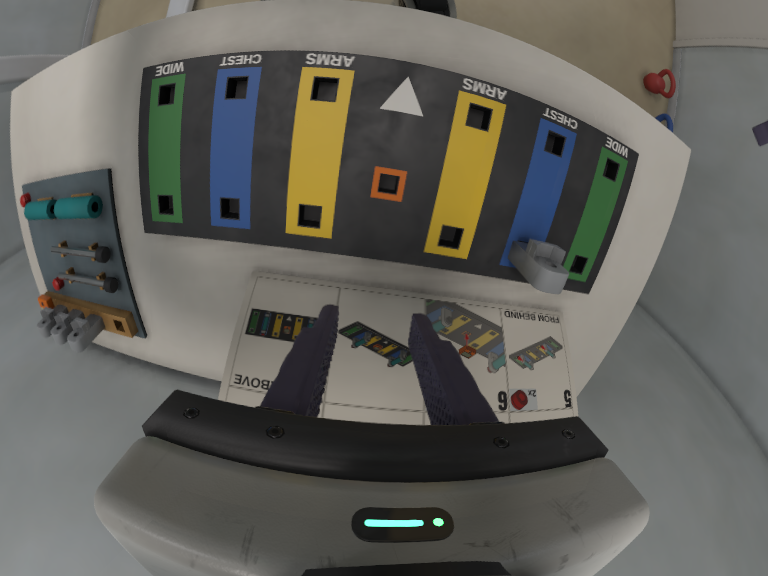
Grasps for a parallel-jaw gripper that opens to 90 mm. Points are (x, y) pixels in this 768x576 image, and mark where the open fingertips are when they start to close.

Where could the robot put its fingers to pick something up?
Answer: [[528, 288], [555, 238]]

